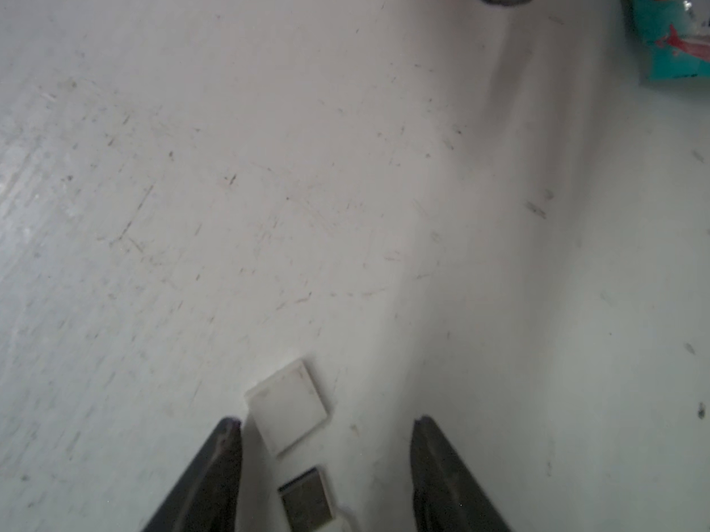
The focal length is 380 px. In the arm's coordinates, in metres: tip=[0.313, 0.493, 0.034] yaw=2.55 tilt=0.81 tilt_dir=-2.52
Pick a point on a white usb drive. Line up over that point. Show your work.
White usb drive: pixel (308, 506)
Going straight down, the gripper lands at: (314, 429)
Gap right in the image ≈ -0.001 m
Gap up in the image ≈ -0.018 m
Image right, in the arm's axes = (cos(yaw), sin(yaw)) = (cos(2.55), sin(2.55)) = (-0.830, 0.558)
Image up, in the arm's axes = (-sin(yaw), cos(yaw)) = (-0.558, -0.830)
Move = gap right · image right + gap up · image up = -0.001 · (-0.830, 0.558) + (-0.018) · (-0.558, -0.830) = (0.011, 0.014) m
Goal = tip + move = (0.313, 0.493) + (0.011, 0.014) = (0.324, 0.507) m
Length of the move = √(0.011² + 0.014²) = 0.018 m
Lined up before the move (within 0.02 m)? 0.018 < 0.02, so yes
